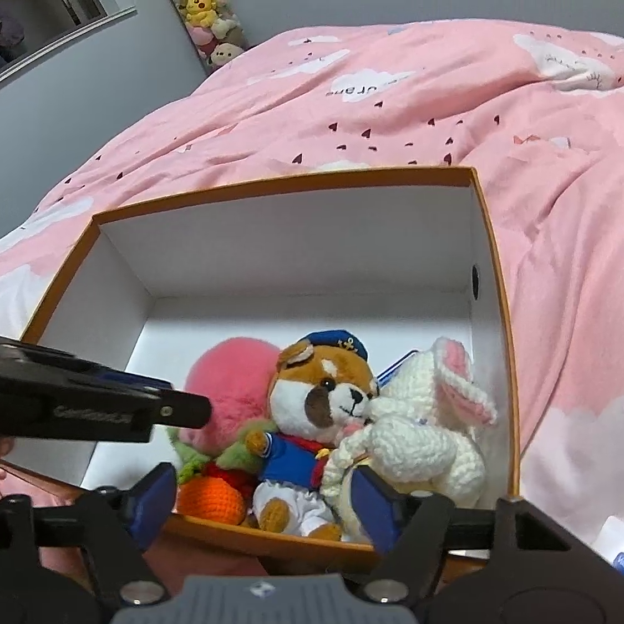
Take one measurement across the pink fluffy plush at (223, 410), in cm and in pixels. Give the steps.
Real size ≈ 7.7 cm
Edges: (214, 455), (239, 336)
Size in the image = √((239 - 214)² + (455 - 336)²) = 122 px
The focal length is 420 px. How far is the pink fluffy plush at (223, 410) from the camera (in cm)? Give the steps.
Depth = focal length × real size / size in the image = 420 × 7.7 / 122 = 26.5 cm
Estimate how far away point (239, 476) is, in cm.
25.0
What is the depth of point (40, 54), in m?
1.084
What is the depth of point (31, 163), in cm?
124.1
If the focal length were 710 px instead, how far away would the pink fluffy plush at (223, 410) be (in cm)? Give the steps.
Depth = focal length × real size / size in the image = 710 × 7.7 / 122 = 44.8 cm
